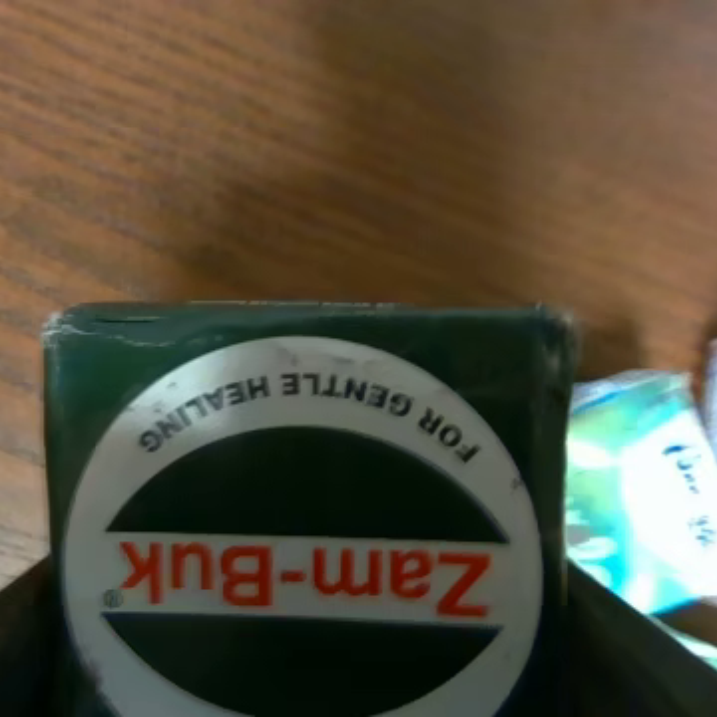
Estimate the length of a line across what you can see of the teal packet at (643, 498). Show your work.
True size ≈ 5.5 cm
Opposite edges: (617, 375), (667, 608)
Size in the image = √((667 − 617)² + (608 − 375)²) = 238 px
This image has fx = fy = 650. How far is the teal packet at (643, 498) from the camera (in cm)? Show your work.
Distance = focal length × true size / size in the image = 650 × 5.5 / 238 = 15.0 cm
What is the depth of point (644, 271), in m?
0.18
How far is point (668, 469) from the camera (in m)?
0.15
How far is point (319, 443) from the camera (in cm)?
7.4
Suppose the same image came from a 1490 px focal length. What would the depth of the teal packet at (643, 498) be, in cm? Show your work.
Distance = focal length × true size / size in the image = 1490 × 5.5 / 238 = 34.4 cm
